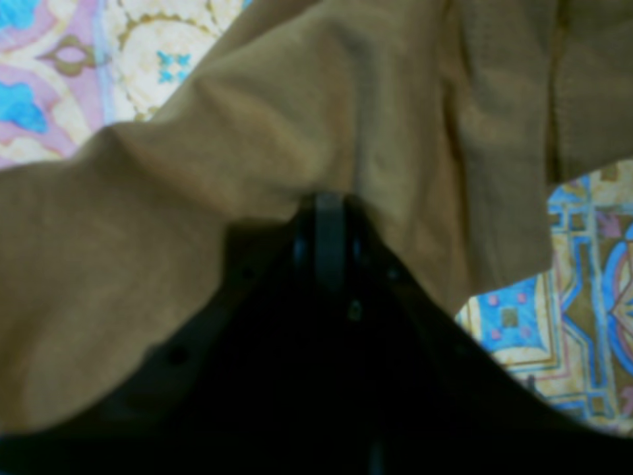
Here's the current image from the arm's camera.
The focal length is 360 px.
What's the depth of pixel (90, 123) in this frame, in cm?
12 cm
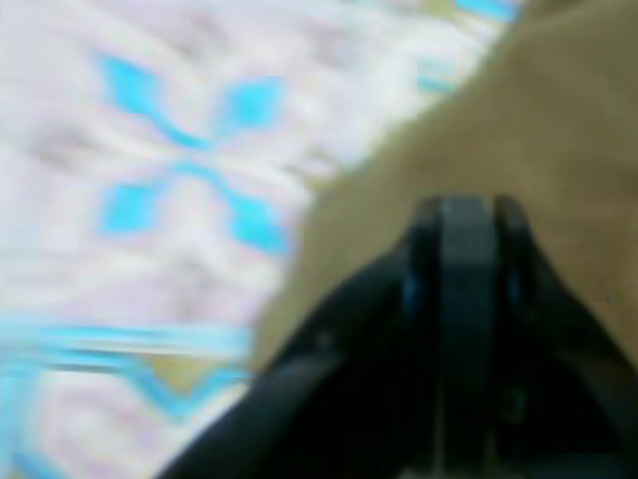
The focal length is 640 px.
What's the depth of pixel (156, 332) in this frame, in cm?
18 cm
